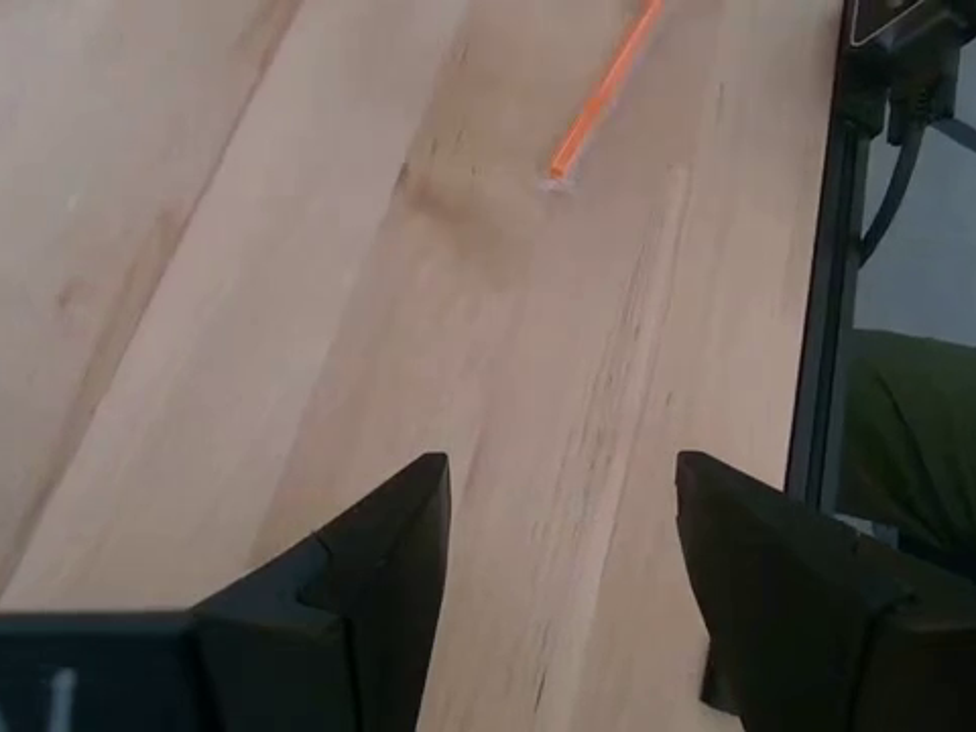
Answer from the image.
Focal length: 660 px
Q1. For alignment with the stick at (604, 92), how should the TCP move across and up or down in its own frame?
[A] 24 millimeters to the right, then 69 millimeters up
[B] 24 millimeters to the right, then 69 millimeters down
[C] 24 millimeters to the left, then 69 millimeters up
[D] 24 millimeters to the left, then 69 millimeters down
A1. [A]

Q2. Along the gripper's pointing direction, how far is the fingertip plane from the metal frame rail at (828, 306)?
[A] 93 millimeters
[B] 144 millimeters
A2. [B]

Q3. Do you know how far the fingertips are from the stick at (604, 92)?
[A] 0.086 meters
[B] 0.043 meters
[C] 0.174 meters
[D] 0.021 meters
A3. [C]

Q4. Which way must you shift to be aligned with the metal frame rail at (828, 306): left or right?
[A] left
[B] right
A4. [B]

